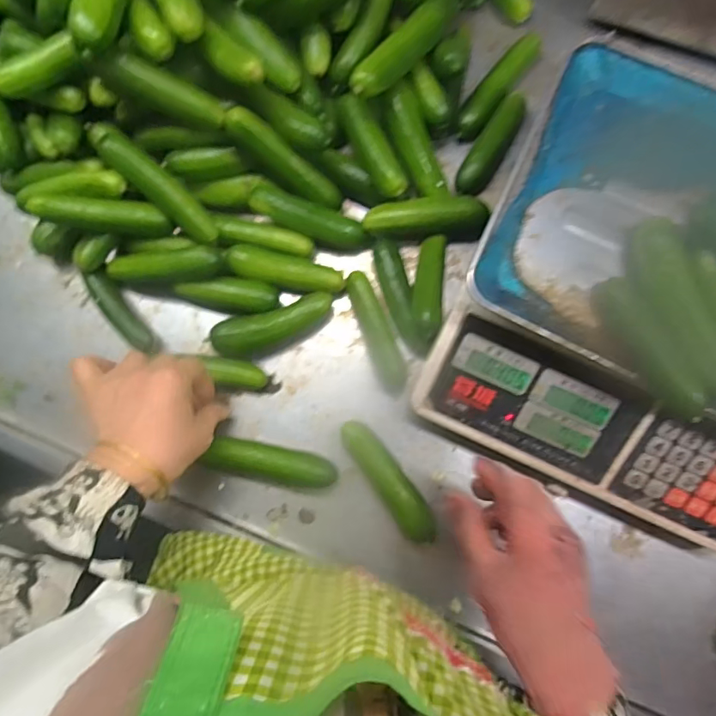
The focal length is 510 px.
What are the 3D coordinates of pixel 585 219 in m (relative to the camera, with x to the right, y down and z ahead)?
(0.180, -0.110, 0.404)

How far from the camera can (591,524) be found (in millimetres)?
471

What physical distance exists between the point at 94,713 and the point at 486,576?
0.244 metres

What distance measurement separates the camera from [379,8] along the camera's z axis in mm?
454

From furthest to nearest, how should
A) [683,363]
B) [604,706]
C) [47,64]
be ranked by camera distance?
1. [47,64]
2. [683,363]
3. [604,706]

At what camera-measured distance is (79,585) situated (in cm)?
33.3

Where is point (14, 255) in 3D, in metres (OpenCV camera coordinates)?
(-0.357, -0.106, 0.530)

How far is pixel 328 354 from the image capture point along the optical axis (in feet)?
1.654

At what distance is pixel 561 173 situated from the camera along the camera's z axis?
0.406 m

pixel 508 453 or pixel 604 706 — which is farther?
pixel 508 453

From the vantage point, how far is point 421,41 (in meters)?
0.452

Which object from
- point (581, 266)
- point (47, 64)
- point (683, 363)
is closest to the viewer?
point (683, 363)

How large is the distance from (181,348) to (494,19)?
1.535 feet

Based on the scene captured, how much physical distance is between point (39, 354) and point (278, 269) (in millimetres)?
261

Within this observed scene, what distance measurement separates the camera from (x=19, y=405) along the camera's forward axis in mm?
503

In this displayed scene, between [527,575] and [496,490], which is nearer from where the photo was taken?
[527,575]

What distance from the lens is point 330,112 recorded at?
495 millimetres

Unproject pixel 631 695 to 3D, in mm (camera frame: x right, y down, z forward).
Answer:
(234, 289, 438)

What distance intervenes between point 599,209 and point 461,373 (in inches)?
6.69

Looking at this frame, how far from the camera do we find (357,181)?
493mm

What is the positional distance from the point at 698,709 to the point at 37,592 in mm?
533

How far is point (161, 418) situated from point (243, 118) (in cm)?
26.1

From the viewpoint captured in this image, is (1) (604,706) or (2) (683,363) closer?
(1) (604,706)
